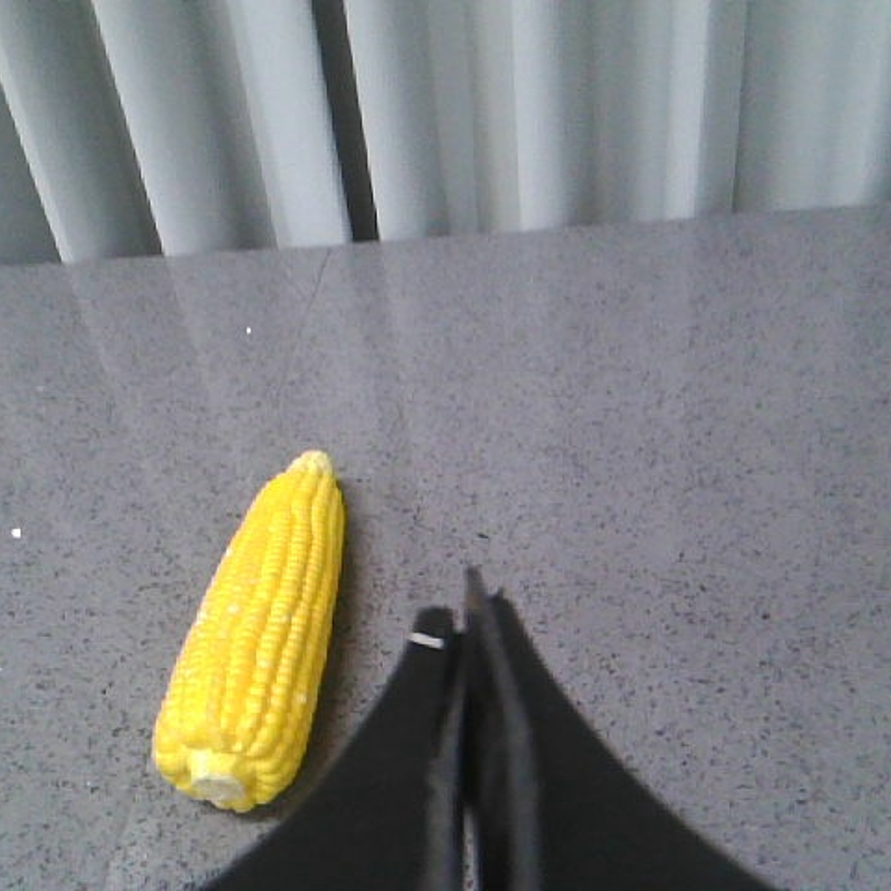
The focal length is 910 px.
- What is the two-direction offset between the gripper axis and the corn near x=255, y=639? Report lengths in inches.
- The in-plane displacement from the gripper axis to the corn near x=255, y=639 amounts to 2.9 in to the left and 4.4 in down.
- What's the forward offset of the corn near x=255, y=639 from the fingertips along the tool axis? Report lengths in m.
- The forward distance from the fingertips along the approach axis to the corn near x=255, y=639 is 0.175 m.
